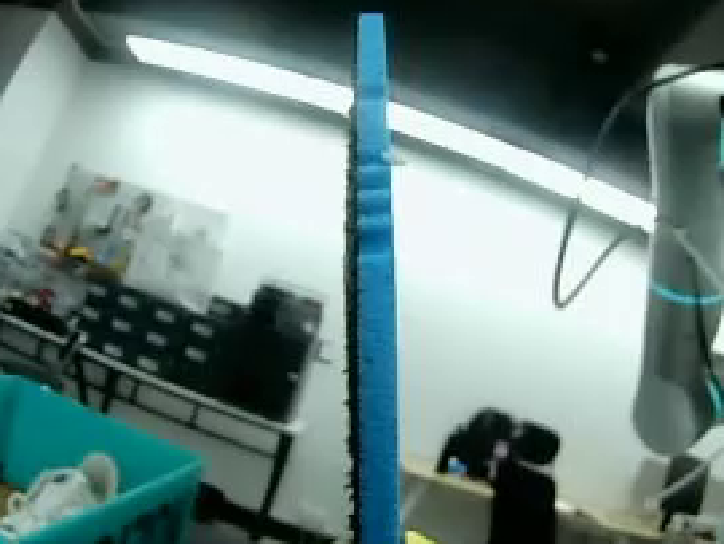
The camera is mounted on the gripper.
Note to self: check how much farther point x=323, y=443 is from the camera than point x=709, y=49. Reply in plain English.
That's about 0.96 metres.
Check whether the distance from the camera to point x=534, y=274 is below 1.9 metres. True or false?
False.
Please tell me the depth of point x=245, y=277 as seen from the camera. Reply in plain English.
It's roughly 3.24 metres from the lens.
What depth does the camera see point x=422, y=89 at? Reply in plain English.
3.19 metres from the camera.
